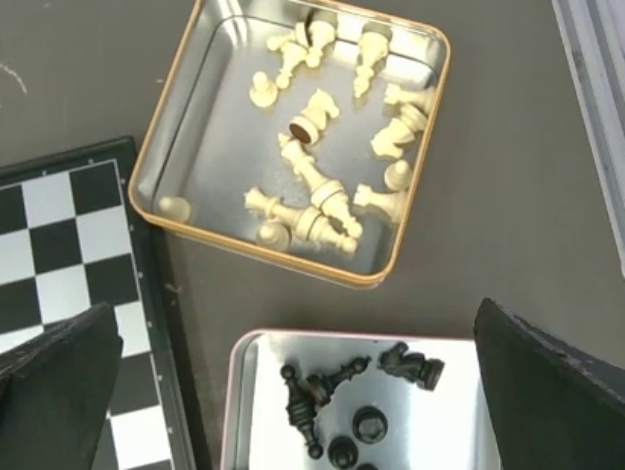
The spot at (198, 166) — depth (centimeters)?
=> That's 45 centimeters.
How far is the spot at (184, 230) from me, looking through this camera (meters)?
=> I'd say 0.39 meters.
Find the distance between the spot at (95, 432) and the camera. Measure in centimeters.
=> Maybe 13 centimeters.
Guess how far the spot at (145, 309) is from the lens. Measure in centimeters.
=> I'd say 41 centimeters.
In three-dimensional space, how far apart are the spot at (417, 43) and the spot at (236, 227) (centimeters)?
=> Straight line: 19 centimeters.
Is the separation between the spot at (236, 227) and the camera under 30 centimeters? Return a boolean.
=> false
